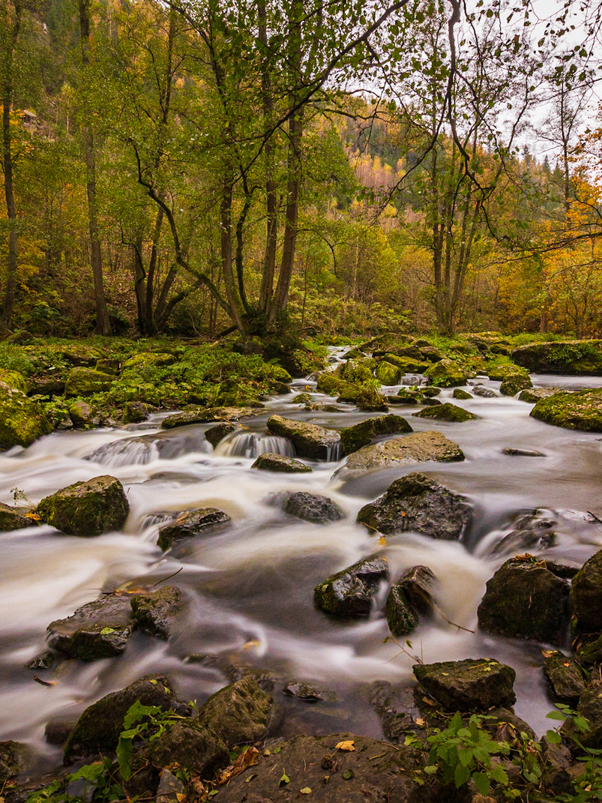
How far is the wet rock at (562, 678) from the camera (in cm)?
303.7
